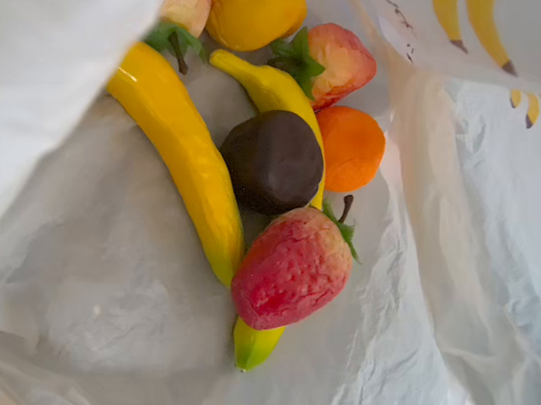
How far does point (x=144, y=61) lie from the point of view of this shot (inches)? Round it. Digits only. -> 8
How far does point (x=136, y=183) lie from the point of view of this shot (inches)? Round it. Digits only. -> 9
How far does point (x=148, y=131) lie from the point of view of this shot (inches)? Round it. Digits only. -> 9
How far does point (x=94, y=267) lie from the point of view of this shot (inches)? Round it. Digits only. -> 8
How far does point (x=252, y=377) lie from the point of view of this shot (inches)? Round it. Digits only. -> 11
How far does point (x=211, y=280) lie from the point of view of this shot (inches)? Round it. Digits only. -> 10
